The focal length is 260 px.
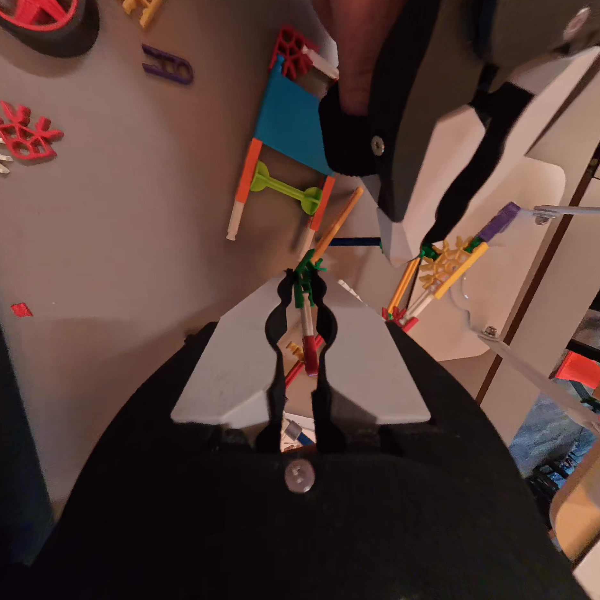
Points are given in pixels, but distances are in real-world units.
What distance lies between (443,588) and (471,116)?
10.9 centimetres

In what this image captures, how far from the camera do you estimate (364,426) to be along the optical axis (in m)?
0.066

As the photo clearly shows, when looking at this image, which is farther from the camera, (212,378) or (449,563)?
(212,378)

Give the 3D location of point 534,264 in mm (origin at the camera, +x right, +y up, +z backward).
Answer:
(286, 43, -313)

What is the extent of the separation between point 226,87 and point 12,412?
0.246 m

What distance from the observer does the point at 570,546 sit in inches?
7.10

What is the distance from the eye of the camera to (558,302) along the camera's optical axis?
36.6cm

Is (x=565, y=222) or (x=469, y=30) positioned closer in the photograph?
(x=469, y=30)

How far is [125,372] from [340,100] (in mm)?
218

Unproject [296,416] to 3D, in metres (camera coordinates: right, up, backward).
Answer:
(-0.003, -0.121, -0.272)

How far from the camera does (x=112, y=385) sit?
0.644 feet

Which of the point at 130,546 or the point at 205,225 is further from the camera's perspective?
the point at 205,225

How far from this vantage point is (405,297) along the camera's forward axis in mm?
263

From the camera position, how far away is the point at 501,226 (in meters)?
0.133

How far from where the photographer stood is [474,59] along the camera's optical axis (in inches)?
2.45

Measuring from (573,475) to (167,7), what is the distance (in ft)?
1.217

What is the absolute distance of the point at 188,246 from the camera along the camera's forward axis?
177 millimetres

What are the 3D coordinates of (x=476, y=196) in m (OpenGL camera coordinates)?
(0.085, 0.050, -0.123)

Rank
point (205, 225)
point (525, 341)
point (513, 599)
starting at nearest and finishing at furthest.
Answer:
point (513, 599) < point (205, 225) < point (525, 341)

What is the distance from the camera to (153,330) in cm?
19.1

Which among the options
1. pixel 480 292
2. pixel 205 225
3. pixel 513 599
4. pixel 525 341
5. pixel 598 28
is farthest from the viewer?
pixel 525 341

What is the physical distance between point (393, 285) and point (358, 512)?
0.228 meters

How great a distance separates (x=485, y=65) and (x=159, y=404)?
0.126 metres
